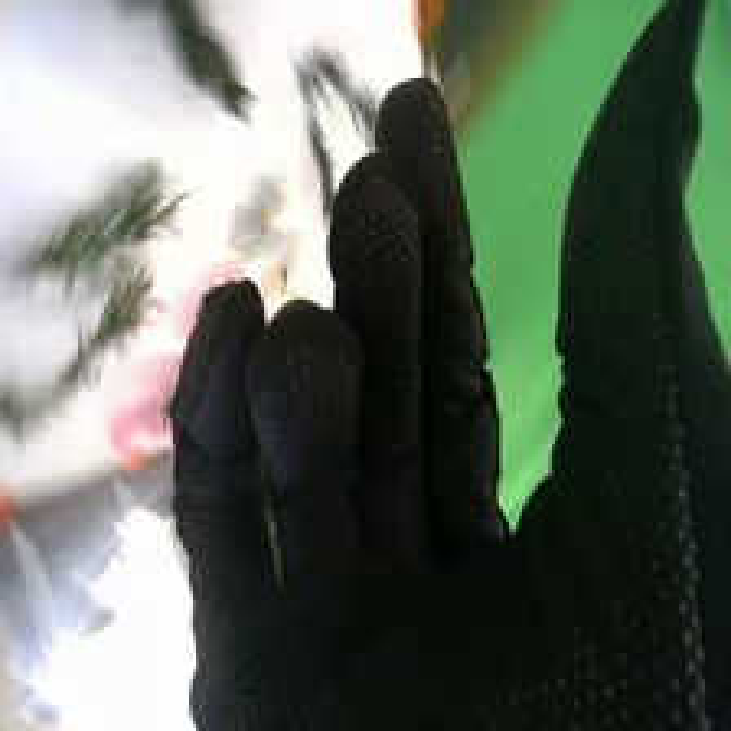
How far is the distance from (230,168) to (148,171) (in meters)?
0.047

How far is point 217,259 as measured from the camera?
0.244 meters

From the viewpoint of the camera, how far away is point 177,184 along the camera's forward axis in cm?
18.9

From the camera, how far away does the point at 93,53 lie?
0.133 meters

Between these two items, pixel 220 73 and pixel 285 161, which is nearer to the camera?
pixel 220 73

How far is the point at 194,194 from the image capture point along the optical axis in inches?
7.90

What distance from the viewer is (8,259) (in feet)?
0.482

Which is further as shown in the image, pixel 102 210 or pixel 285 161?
pixel 285 161

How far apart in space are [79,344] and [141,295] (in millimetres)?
32

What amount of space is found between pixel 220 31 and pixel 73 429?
169 mm

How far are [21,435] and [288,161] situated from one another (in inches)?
6.82

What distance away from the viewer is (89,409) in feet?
0.745

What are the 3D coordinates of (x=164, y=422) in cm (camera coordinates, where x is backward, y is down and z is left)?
(-29.8, 2.7, 16.6)

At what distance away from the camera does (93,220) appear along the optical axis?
16.4 cm

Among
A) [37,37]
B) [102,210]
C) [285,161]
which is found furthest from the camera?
[285,161]

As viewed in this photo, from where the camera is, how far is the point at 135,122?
0.156 m

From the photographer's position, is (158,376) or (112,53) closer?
(112,53)

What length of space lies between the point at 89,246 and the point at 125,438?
128 millimetres

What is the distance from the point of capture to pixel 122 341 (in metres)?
0.216

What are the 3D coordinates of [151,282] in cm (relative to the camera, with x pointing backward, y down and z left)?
(-21.1, -2.6, 12.5)

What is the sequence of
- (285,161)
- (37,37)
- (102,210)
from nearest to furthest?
1. (37,37)
2. (102,210)
3. (285,161)

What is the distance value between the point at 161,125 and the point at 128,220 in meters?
0.034

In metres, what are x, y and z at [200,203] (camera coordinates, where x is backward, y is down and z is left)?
(-0.208, -0.051, 0.095)
